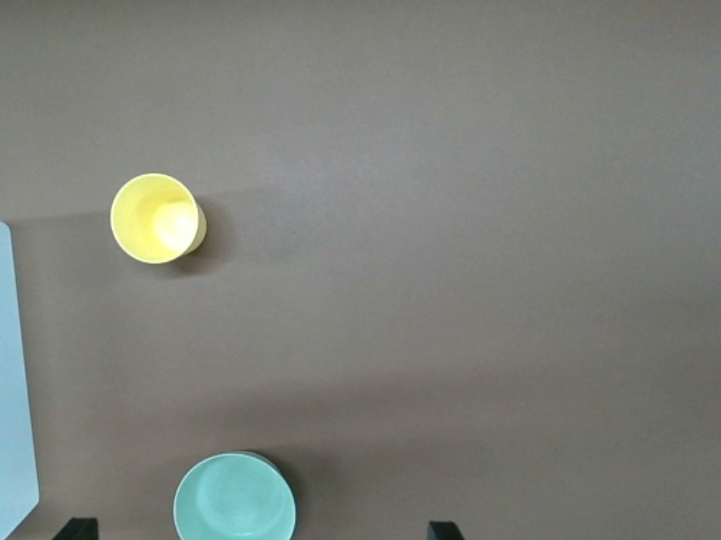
Which side of centre, right or left, is the only one the mint-green bowl at (234, 507) is absent from?
A. right
B. left
A.
Suppose the mint-green bowl at (234, 507) gets nudged to the left in the picture; would it end up more centred?
A. no
B. yes
A.
From the camera's view, if a tape measure were pulled out from the yellow cup at (158, 219) to reach the gripper, which way would it extend, left or right?
A. right
B. left
A.
For a narrow frame that holds only half the photo, left or right, which half should go in so the yellow cup at (158, 219) is included?
A. right
B. left
B.
